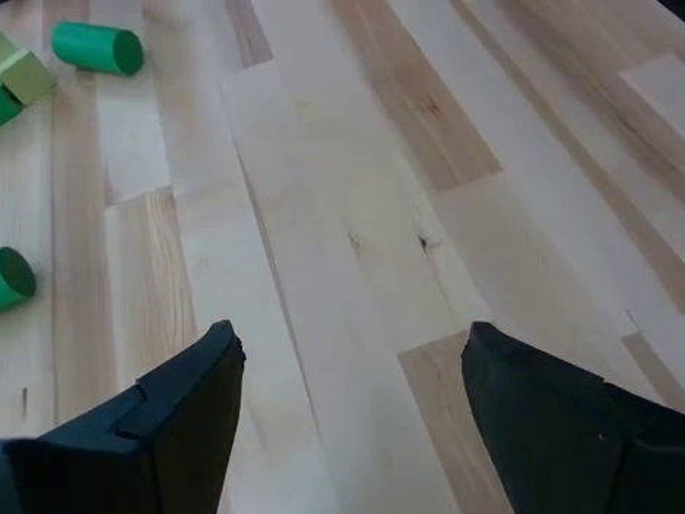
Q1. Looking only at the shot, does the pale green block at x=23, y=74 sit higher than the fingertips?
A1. Yes

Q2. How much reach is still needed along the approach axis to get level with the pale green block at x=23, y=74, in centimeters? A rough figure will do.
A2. Approx. 27cm

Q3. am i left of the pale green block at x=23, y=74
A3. No

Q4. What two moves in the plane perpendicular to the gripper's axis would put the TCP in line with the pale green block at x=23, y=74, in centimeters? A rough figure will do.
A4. 22cm to the left, 7cm up

